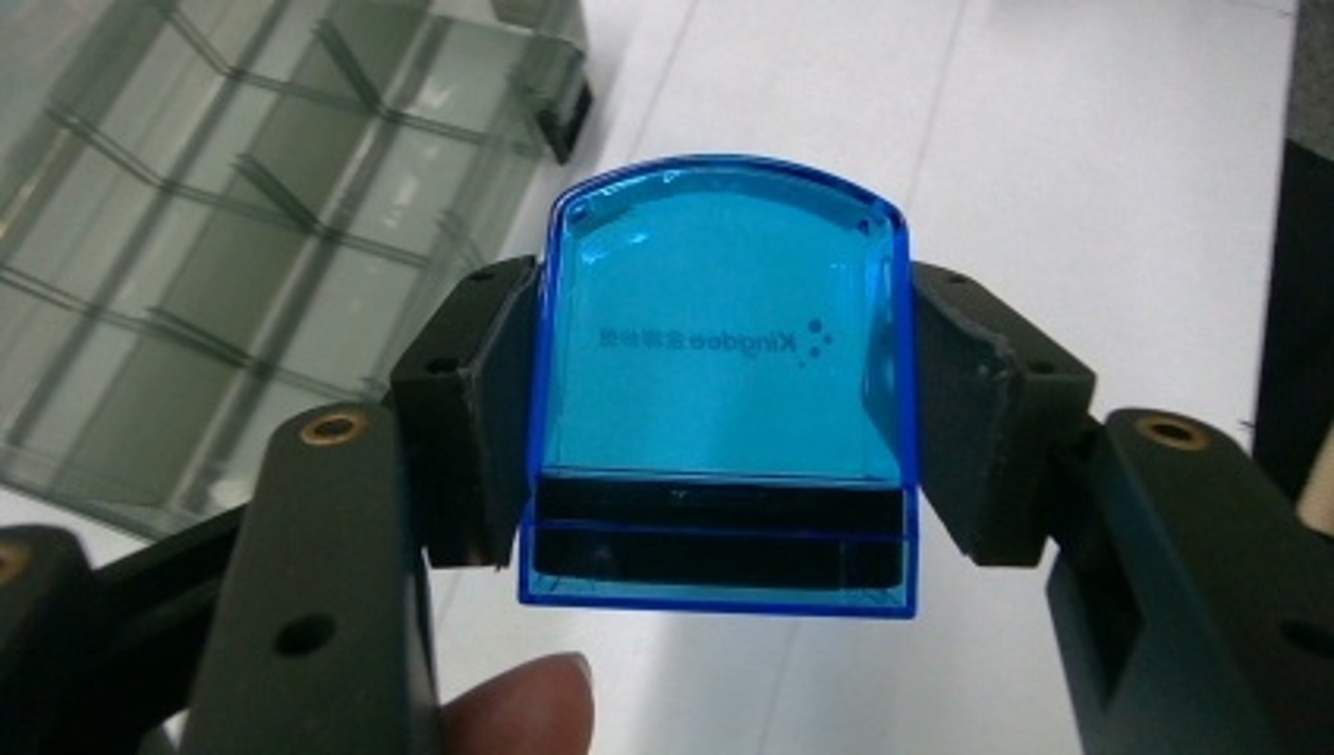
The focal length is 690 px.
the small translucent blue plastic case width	0.048m
